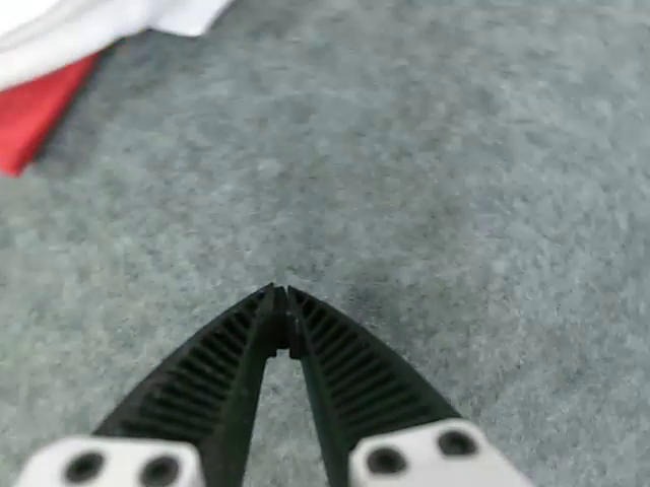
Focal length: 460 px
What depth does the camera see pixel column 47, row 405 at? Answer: 143 mm.
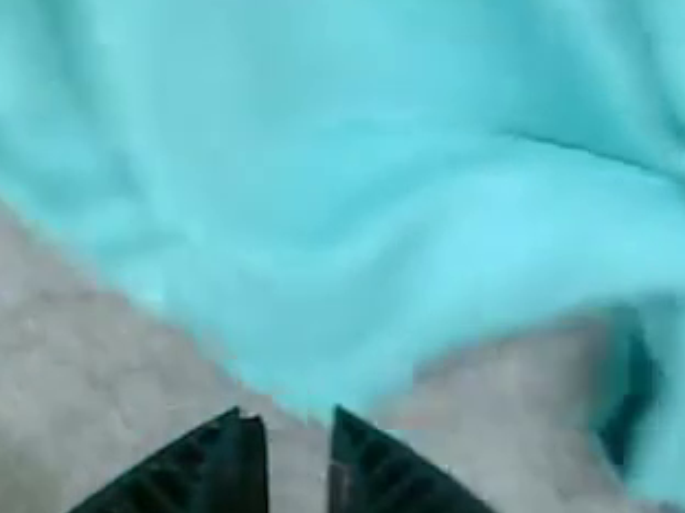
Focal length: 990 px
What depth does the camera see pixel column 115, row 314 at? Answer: 218 mm.
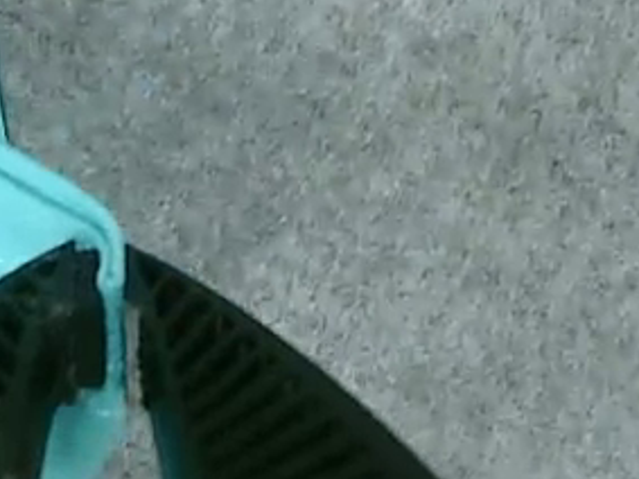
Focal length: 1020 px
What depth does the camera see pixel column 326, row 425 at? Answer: 105 mm.
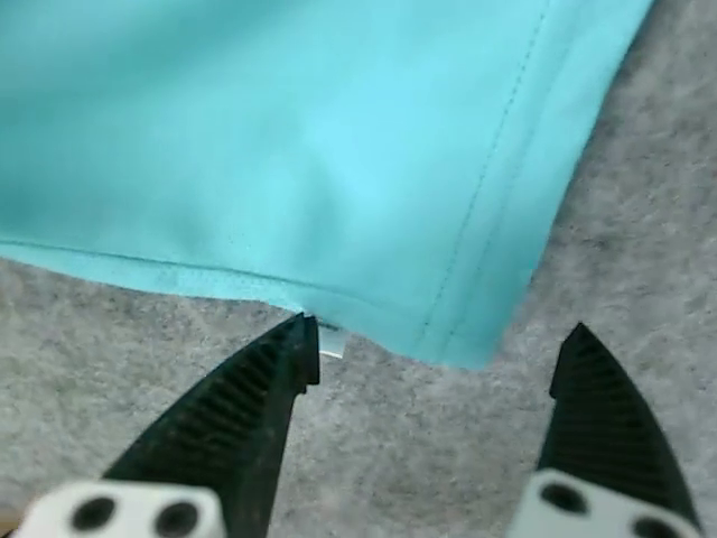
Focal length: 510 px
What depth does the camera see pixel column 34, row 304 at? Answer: 159 mm.
